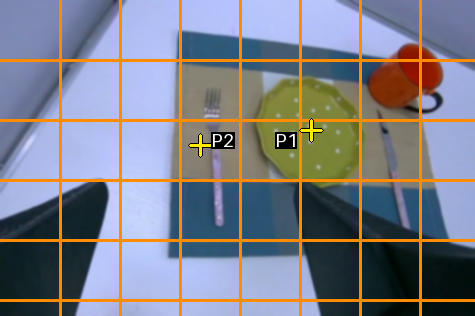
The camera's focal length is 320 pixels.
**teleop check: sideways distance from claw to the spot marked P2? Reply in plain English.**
I need to move sideways to line up with the spot marked P2, and the move is 15mm to the left.

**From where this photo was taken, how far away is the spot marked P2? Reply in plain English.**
The photo places the spot marked P2 at a depth of 489mm.

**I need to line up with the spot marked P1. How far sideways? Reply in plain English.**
The side-to-side move that centers the gripper on the spot marked P1 is 171mm to the right.

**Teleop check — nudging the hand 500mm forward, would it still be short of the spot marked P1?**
Nope.

